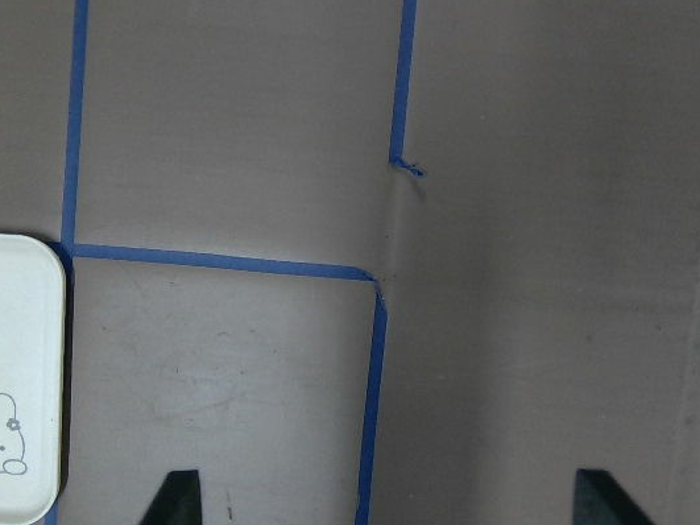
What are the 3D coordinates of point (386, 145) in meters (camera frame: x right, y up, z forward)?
(0.028, 0.087, 0.458)

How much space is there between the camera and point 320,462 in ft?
1.556

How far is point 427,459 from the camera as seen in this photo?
475mm

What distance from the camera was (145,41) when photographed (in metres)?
0.451

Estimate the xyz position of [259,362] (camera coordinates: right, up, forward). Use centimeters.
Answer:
(-7.0, -7.6, 46.8)

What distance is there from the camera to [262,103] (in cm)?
45.5

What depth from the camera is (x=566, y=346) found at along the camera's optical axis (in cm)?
47.0

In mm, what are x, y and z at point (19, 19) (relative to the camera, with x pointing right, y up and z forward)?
(-244, 180, 449)

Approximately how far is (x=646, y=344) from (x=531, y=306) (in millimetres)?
94

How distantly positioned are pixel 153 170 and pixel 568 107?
1.031 feet

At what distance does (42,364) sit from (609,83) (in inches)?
18.79

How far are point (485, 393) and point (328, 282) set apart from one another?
0.148m

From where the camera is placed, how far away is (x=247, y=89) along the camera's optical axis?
45.4cm

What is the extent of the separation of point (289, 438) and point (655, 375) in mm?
287

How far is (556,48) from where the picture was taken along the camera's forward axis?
0.455m

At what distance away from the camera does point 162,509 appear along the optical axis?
0.125m

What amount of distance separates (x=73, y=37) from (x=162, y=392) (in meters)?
0.274

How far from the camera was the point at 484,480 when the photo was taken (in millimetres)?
477
